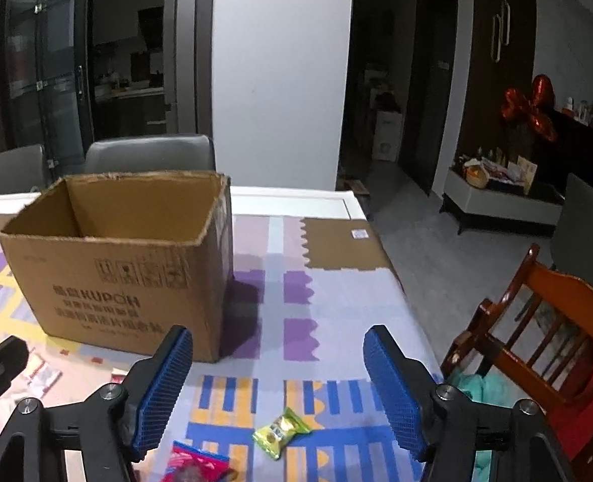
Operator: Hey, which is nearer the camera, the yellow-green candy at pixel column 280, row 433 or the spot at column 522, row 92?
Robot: Out of the yellow-green candy at pixel column 280, row 433 and the spot at column 522, row 92, closest to the camera is the yellow-green candy at pixel column 280, row 433.
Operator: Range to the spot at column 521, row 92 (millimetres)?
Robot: The depth of the spot at column 521, row 92 is 1700 millimetres.
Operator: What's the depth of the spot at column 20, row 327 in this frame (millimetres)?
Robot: In this image, the depth of the spot at column 20, row 327 is roughly 276 millimetres.
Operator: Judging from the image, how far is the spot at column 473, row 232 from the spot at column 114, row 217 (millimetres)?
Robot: Going straight from the spot at column 473, row 232 to the spot at column 114, row 217 covers 2395 millimetres.
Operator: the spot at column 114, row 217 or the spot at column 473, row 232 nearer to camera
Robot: Looking at the spot at column 114, row 217 and the spot at column 473, row 232, the camera sits closer to the spot at column 114, row 217.
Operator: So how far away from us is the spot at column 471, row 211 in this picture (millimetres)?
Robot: From the viewpoint of this photo, the spot at column 471, row 211 is 1955 millimetres away.
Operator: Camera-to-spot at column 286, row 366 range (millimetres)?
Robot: From the viewpoint of this photo, the spot at column 286, row 366 is 298 millimetres away.
